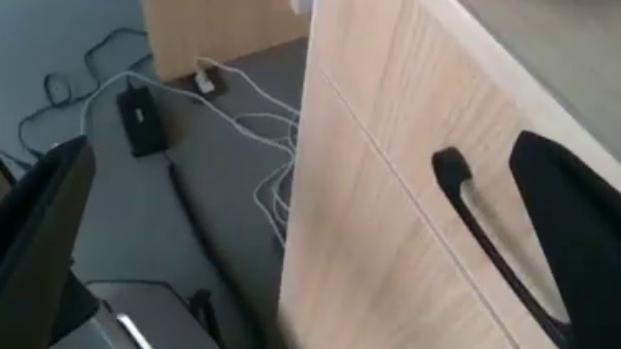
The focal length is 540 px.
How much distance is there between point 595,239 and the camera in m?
0.096

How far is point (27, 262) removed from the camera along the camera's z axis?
0.085 metres

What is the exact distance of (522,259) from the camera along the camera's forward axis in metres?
0.257

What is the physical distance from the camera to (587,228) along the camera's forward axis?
9.8 cm

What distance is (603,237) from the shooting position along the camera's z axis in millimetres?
94

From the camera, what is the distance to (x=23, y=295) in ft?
0.275

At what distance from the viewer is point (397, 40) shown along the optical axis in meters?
0.282

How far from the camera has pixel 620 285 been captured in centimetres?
8.9
